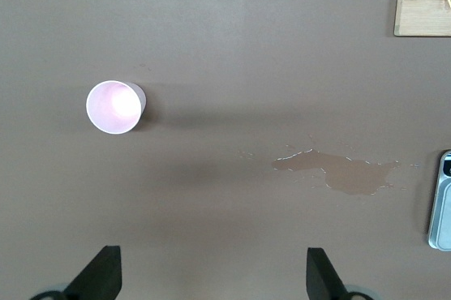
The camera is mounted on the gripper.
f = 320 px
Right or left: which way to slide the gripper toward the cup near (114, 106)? Going by the photo, left.
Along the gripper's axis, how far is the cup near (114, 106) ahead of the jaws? 35.2 centimeters from the fingertips.
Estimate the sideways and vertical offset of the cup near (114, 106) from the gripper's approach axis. It's 18.6 centimeters left and 7.9 centimeters up.
